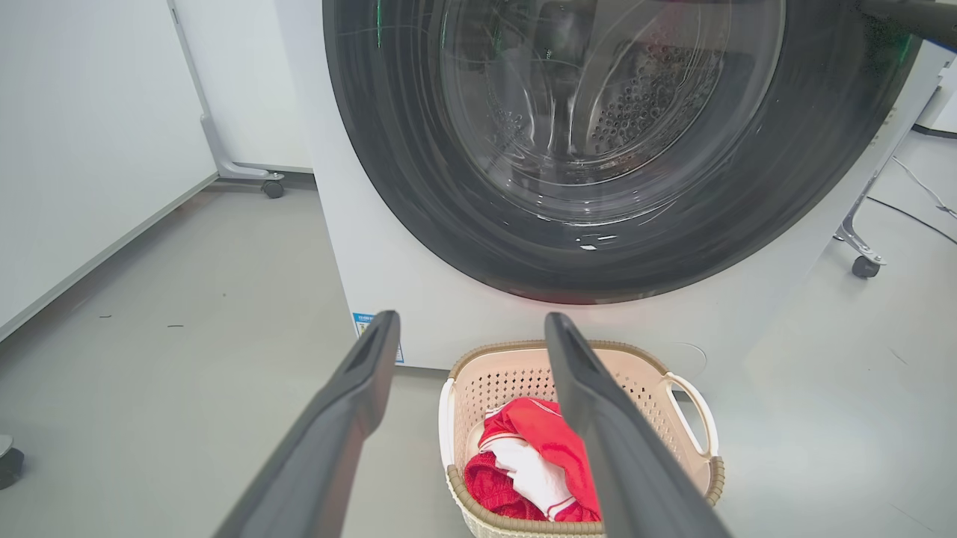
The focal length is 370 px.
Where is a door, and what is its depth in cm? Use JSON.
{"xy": [448, 187], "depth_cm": 37.4}
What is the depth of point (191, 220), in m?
1.009
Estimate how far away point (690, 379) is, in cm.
55.8
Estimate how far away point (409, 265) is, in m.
0.463
